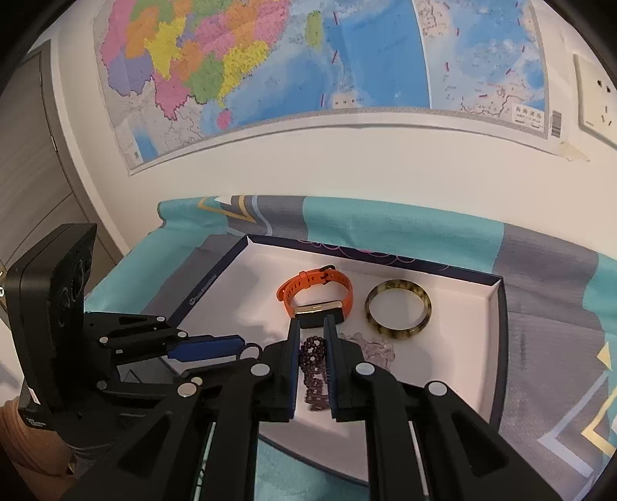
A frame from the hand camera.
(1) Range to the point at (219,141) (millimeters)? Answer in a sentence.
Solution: In this image, the depth of the point at (219,141) is roughly 317 mm.
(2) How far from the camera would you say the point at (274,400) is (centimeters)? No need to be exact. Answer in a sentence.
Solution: The camera sees the point at (274,400) at a depth of 7 cm.
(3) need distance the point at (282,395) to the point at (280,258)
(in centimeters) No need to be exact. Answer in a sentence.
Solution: Between the point at (282,395) and the point at (280,258), the distance is 23 cm.
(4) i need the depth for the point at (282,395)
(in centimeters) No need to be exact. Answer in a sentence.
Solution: The estimated depth of the point at (282,395) from the camera is 7 cm.
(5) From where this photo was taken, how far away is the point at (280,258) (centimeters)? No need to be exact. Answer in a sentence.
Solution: The point at (280,258) sits 29 cm from the camera.
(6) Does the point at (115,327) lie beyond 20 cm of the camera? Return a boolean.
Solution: False
